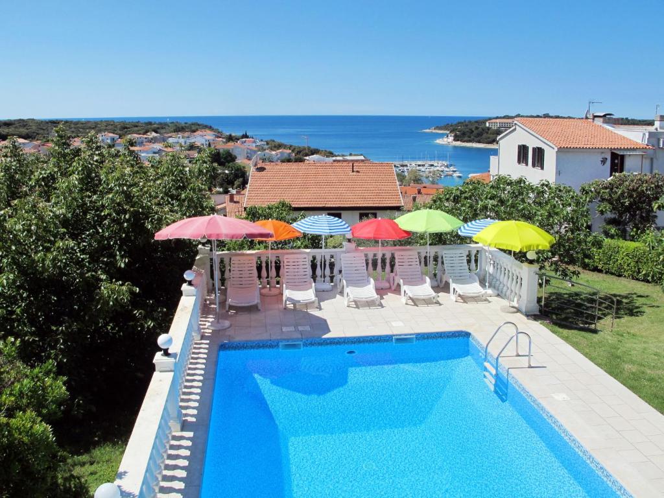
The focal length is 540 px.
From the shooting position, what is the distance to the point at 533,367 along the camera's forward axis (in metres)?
8.79

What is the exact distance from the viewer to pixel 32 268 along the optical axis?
8086mm

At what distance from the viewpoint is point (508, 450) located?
23.9 ft

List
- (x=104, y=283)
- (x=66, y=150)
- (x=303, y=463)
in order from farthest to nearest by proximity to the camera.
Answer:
(x=66, y=150)
(x=104, y=283)
(x=303, y=463)

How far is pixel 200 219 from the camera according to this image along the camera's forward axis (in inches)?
393

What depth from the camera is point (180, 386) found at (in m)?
7.48

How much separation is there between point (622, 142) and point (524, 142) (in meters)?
6.45

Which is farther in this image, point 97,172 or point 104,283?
point 97,172

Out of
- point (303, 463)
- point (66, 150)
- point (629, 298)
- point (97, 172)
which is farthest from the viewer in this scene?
point (629, 298)

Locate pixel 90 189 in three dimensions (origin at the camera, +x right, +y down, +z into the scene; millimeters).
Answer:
(-4517, -1110, 10008)

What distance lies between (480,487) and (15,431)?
17.0ft

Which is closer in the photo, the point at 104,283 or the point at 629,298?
the point at 104,283

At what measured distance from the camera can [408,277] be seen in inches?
501

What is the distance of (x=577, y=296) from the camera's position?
14711mm

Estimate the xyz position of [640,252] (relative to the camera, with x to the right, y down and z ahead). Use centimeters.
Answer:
(1146, 13, 1989)

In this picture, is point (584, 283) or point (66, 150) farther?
point (584, 283)

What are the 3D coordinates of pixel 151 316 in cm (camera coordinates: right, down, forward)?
(-328, 123, 972)

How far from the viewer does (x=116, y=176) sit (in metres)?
9.51

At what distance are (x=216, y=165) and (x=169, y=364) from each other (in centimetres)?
818

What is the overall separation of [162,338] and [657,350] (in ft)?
30.3

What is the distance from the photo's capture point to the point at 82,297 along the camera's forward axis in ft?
29.0

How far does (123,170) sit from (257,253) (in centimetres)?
355

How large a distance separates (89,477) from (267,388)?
2.86 meters
